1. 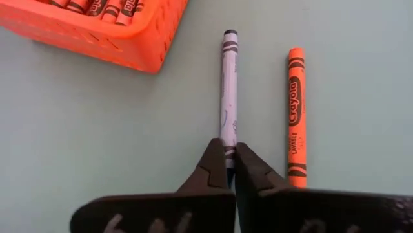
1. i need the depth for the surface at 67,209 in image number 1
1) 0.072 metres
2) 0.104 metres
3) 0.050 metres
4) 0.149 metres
2)
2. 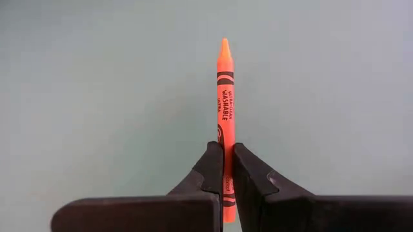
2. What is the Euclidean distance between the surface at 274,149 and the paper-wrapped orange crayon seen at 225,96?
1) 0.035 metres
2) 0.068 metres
2)
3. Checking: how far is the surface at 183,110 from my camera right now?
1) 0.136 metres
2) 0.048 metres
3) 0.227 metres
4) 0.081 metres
1)
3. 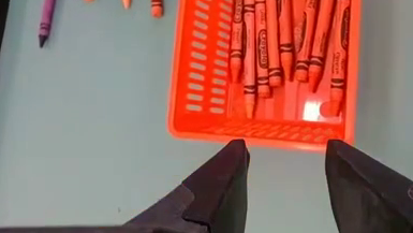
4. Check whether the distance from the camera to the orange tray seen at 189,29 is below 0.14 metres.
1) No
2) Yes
1)
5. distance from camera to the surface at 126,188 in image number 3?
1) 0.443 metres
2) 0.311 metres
2)
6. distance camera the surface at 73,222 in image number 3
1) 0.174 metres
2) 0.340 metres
2)
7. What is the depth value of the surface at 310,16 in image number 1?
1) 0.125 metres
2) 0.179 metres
1)
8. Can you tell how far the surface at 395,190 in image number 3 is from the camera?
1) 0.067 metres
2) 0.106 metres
1)
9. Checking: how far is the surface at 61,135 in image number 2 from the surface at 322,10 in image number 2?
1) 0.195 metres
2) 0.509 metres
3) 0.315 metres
1)
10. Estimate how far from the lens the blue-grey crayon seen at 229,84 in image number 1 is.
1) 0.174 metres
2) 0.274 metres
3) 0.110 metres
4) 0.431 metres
3)
